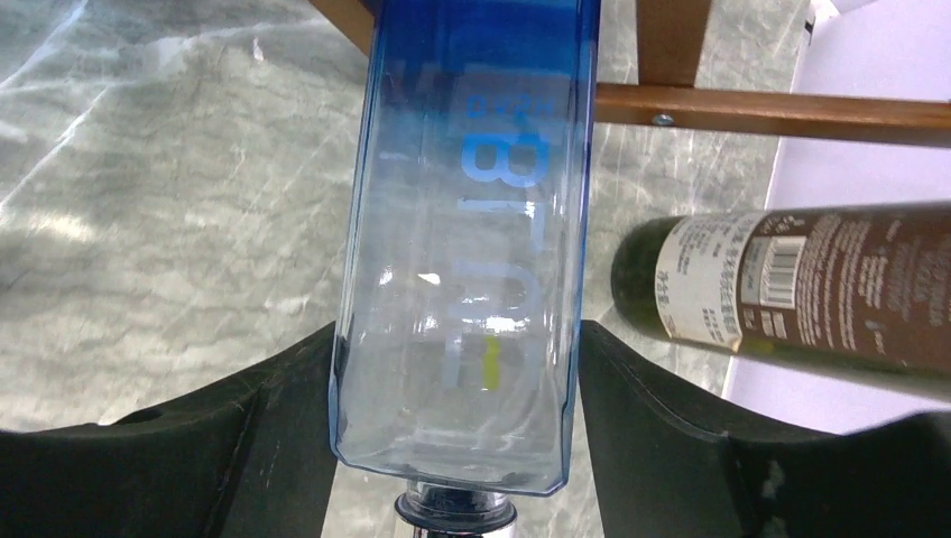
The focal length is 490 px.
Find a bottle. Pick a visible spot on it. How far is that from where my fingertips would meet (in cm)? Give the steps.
Where the fingertips would meet: pixel (465, 328), depth ~ 14.9 cm
Bottle: pixel (460, 322), depth ~ 11.8 cm
Ahead = object depth - fingertip depth = 11.8 - 14.9 = -3.1 cm
Right of the fingertips ~ 0.0 cm
Down from the fingertips ~ -0.5 cm
Distance = sqrt(ahead**2 + right**2 + down**2) = sqrt((-3.1)**2 + 0.0**2 + (-0.5)**2) = 3.1 cm
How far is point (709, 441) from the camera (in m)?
0.06
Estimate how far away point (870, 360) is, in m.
0.18
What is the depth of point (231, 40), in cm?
18.8
